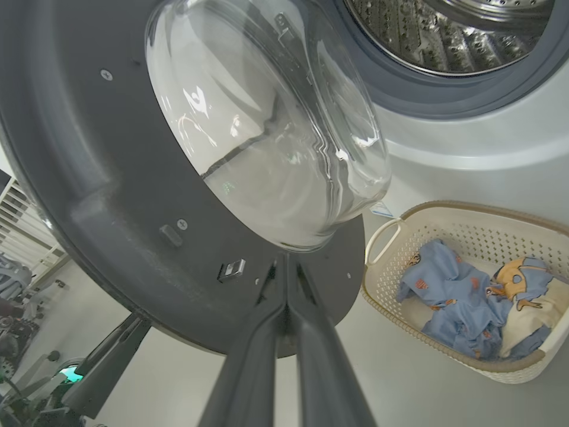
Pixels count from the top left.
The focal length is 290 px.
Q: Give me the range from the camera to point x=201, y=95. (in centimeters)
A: 19.7 cm.
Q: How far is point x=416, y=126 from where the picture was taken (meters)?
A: 0.433 m.
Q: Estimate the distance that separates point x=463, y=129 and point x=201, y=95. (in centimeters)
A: 34.7 cm.
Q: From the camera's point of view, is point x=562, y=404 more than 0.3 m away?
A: Yep.
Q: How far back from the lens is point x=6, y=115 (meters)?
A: 0.148 m.
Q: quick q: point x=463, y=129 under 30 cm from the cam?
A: Nope.
